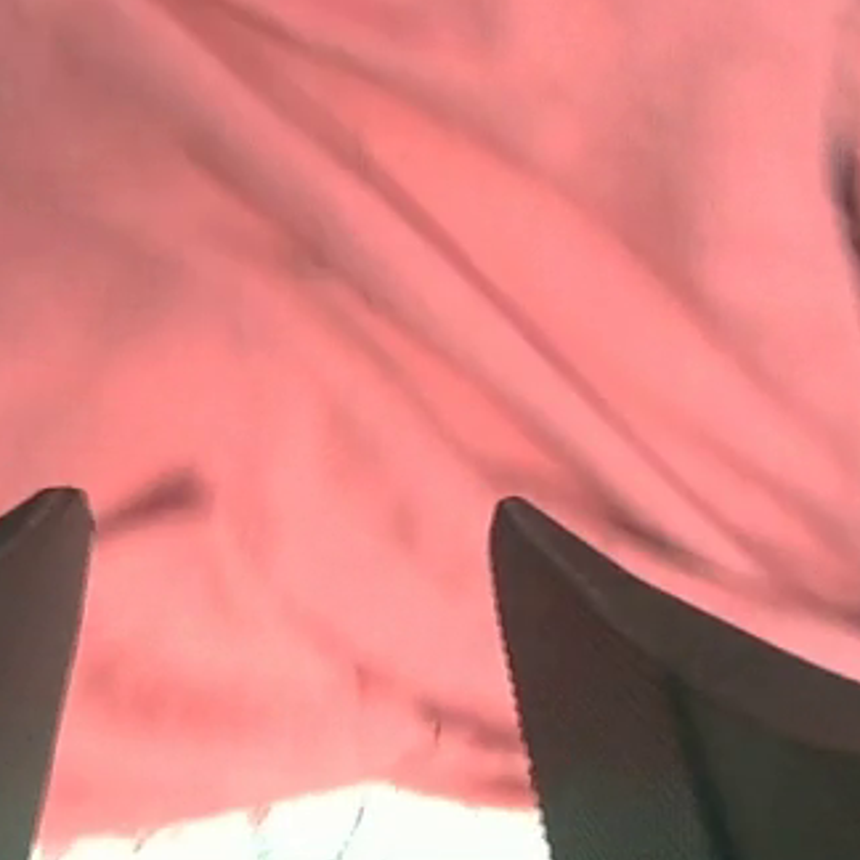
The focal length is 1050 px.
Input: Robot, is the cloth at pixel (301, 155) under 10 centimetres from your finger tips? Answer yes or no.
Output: Yes
